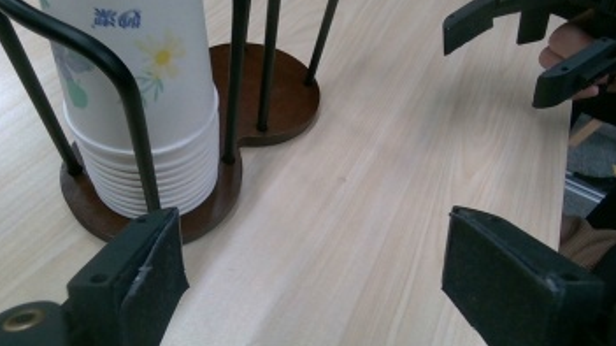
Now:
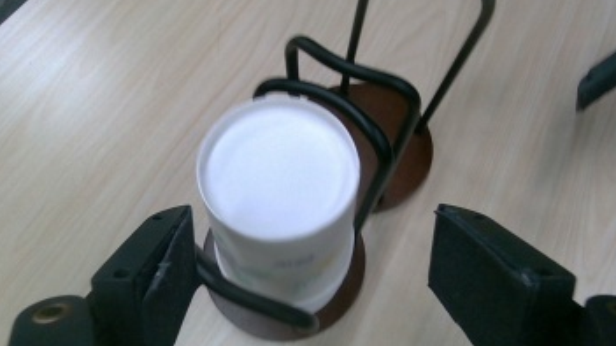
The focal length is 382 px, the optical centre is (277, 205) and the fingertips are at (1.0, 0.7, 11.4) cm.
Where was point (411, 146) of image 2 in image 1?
[300, 94]
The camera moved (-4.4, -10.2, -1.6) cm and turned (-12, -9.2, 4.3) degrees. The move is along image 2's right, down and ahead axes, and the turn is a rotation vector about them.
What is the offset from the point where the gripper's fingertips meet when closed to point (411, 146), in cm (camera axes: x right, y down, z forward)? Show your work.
In image 1: (300, 94)
Lens distortion: small
Corrected for the turn = (300, 94) rotated by (12, 9.2, -4.3) degrees = (355, -8)
Parallax in y = -8 − 146 = -154 px
Pixels from centre = -8 − 205 = -213 px
Depth = (focal length × move down − pixels from centre × move ahead) ÷ parallax = (382 × (-10.2) − (-213) × (-1.6)) ÷ (-154) = (-3896.4 − 340.8) ÷ (-154) = -4237.2 ÷ (-154) = 27.5 cm
Right of the camera = (x − centre x) × depth ÷ focal length = (411 − 277) × 27.5 ÷ 382 = 9.6 cm
Down from the camera = (y − centre y) × depth ÷ focal length = (146 − 205) × 27.5 ÷ 382 = -4.2 cm
From the fingertips = (right, down, depth) − fingertips = (9.6, -4.2, 27.5) − (1.0, 0.7, 11.4) = (8.6, -4.9, 16.1) cm
Between the fingers? no
